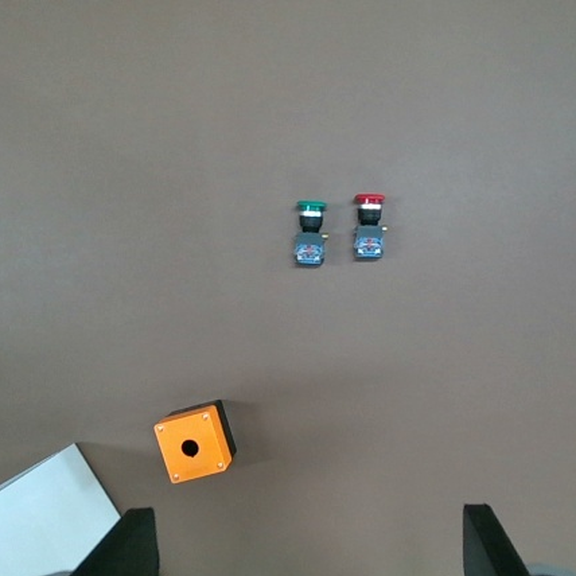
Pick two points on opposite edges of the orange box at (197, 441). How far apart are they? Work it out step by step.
True size ≈ 8.4 cm
Edge pixels: (161, 452), (229, 432)
Apparent size = sqrt((229 - 161)^2 + (452 - 432)^2) = 71 px
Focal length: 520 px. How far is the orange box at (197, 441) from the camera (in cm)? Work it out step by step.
Depth = focal length * true size / apparent size = 520 * 8.4 / 71 = 61.5 cm
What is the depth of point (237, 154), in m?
0.661
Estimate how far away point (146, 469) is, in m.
0.709
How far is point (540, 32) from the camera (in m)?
0.637
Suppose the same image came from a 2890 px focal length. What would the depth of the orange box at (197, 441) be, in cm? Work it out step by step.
Depth = focal length * true size / apparent size = 2890 * 8.4 / 71 = 341.9 cm
